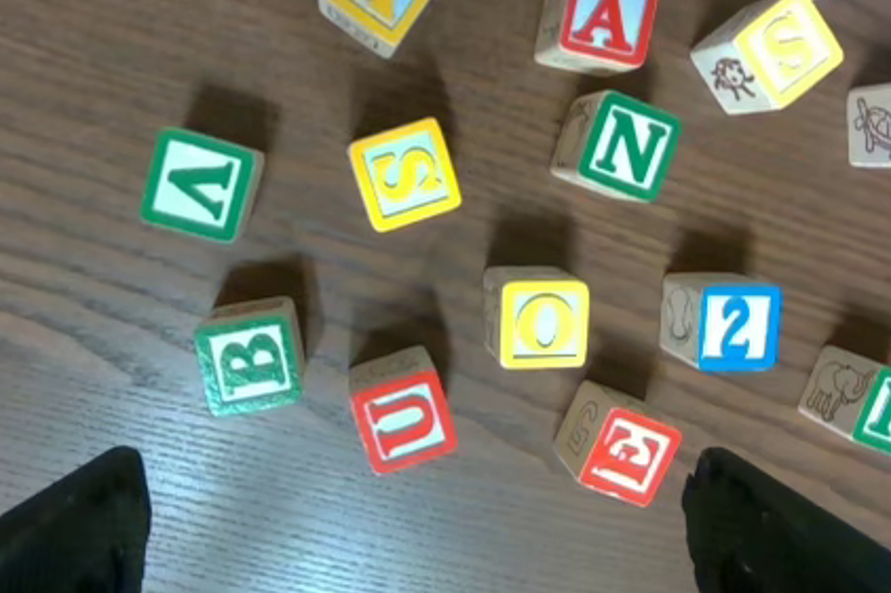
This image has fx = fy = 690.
Query: To make space for a caption beside the green-framed cube at pixel (621, 136), away from the yellow block at pixel (400, 159), should the image be padded on the left or right edge?
Options: right | left
Result: right
Query: From the camera's view, which of the two is not the leftmost: the green-framed cube at pixel (621, 136) or the green-edged cube at pixel (207, 169)?
Options: the green-framed cube | the green-edged cube
Result: the green-framed cube
Query: Between the yellow block at pixel (400, 159) and the green-edged cube at pixel (207, 169), which would max() with key set to pixel x return, the yellow block at pixel (400, 159) or the green-edged cube at pixel (207, 169)?
Options: the green-edged cube | the yellow block
Result: the yellow block
